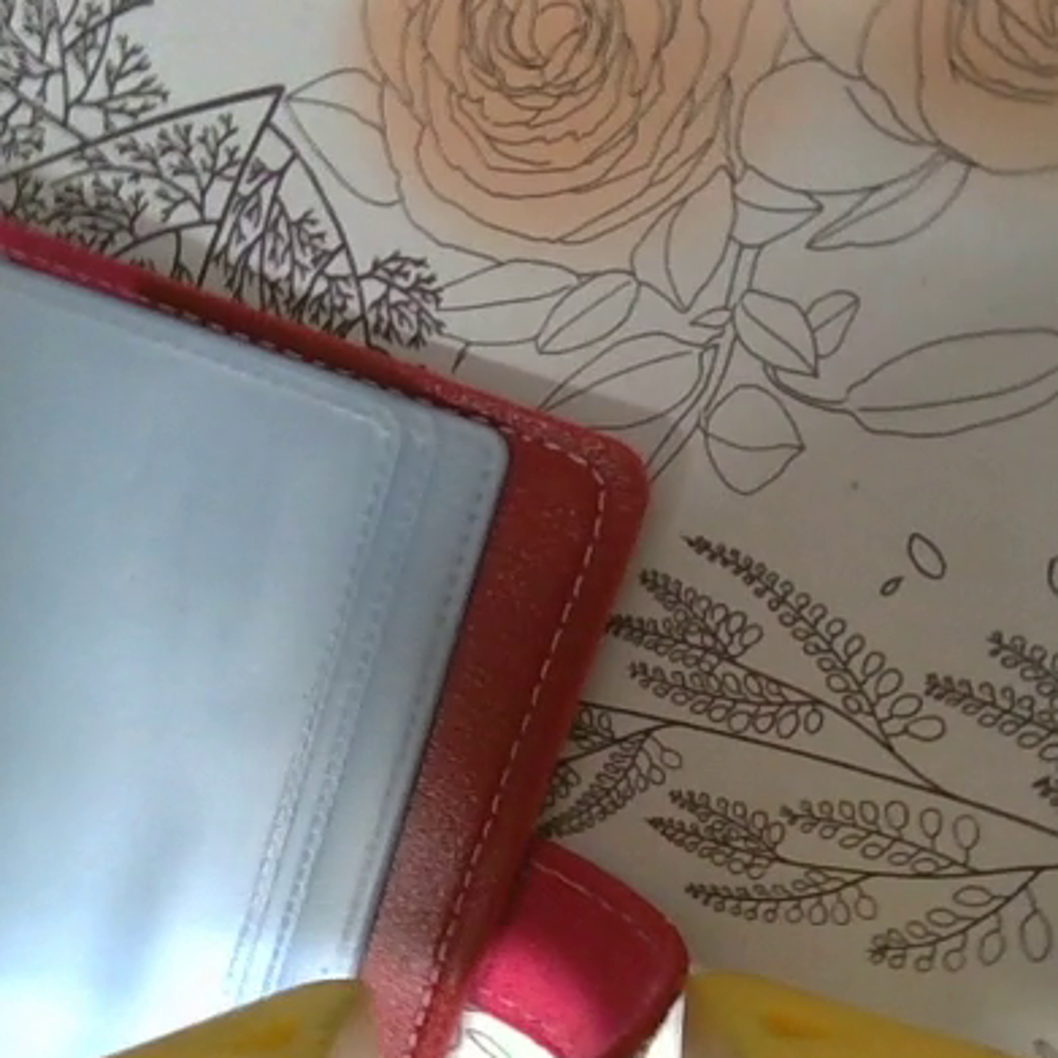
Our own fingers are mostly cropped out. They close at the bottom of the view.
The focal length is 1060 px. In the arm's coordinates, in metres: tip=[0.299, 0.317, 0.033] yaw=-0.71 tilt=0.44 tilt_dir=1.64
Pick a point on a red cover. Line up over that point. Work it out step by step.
Red cover: at (572, 501)
Going straight down, the gripper lands at: (575, 950)
Gap right in the image: about 0.001 m
Gap up in the image: about 0.045 m
Image right, in the arm's axes = (cos(yaw), sin(yaw)) = (cos(-0.71), sin(-0.71)) = (0.758, -0.652)
Image up, in the arm's axes = (-sin(yaw), cos(yaw)) = (0.652, 0.758)
Move = gap right * image right + gap up * image up = 0.001 * (0.758, -0.652) + 0.045 * (0.652, 0.758) = (0.030, 0.033) m
New position = tip + move = (0.299, 0.317) + (0.030, 0.033) = (0.329, 0.350) m
Length of the move = sqrt(0.030^2 + 0.033^2) = 0.045 m
Lined up before the move (within 0.02 m)? 0.045 >= 0.02, so no
